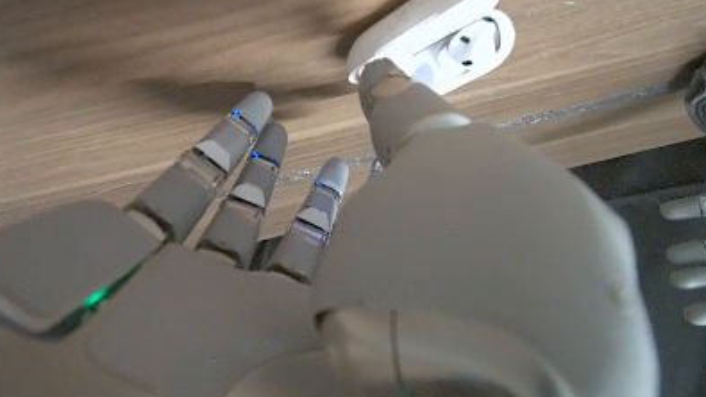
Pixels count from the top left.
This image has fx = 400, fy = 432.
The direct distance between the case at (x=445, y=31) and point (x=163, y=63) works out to 10.9 centimetres.
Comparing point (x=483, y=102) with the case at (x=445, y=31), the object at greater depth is point (x=483, y=102).
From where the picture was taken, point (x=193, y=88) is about 16.8 centimetres away.
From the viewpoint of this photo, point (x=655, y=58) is 28.2 centimetres away.
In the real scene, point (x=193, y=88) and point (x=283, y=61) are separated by 4.1 centimetres, point to point.
